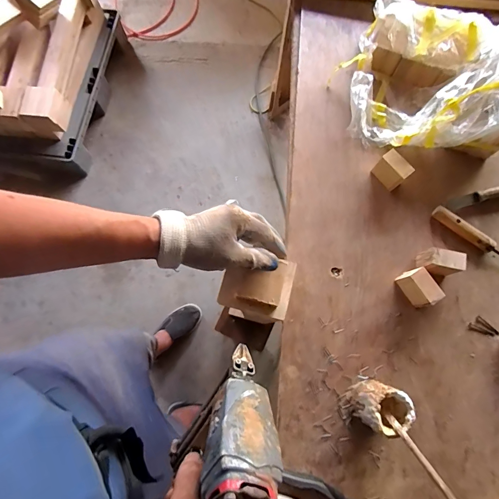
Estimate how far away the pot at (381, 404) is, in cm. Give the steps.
Edge pixels: (339, 395), (415, 420)
Real size ≈ 12.4 cm
Apparent size = √((415 - 339)² + (420 - 395)²) = 80 px
Focal length ≈ 330 px
Distance from the camera = focal length · real size / apparent size = 330 · 12.4 / 80 = 51.1 cm
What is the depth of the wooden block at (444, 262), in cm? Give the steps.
Edge pixels: (415, 258), (466, 266)
Real size ≈ 9.5 cm
Apparent size = √((466 - 415)² + (266 - 258)²) = 52 px
Distance from the camera = focal length · real size / apparent size = 330 · 9.5 / 52 = 60.3 cm
